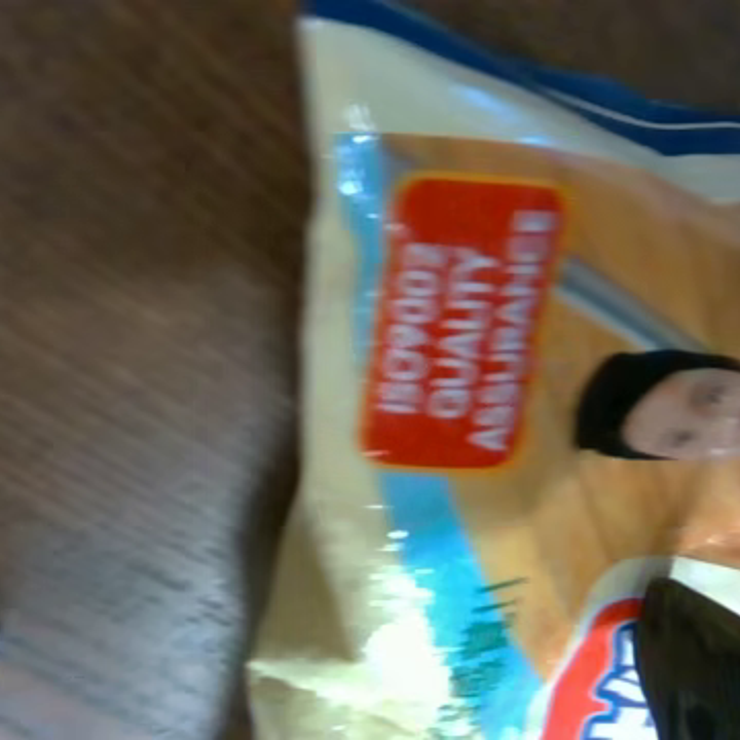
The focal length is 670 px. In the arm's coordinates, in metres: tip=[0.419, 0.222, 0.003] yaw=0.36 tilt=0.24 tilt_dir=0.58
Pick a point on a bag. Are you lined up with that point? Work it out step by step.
Bag: at (634, 280)
Where the gripper would land: (309, 612)
Gap right in the picture ≈ 0.036 m
Gap up in the picture ≈ 0.048 m
Picture right, in the arm's axes = (cos(yaw), sin(yaw)) = (cos(0.36), sin(0.36)) = (0.936, 0.352)
Picture up, in the arm's axes = (-sin(yaw), cos(yaw)) = (-0.352, 0.936)
Move = gap right · picture right + gap up · picture up = 0.036 · (0.936, 0.352) + 0.048 · (-0.352, 0.936) = (0.017, 0.058) m
Target = tip + move = (0.419, 0.222) + (0.017, 0.058) = (0.436, 0.280) m
Distance to move = √(0.017² + 0.058²) = 0.060 m
Lined up (within 0.02 m)? 0.060 ≥ 0.02, so no
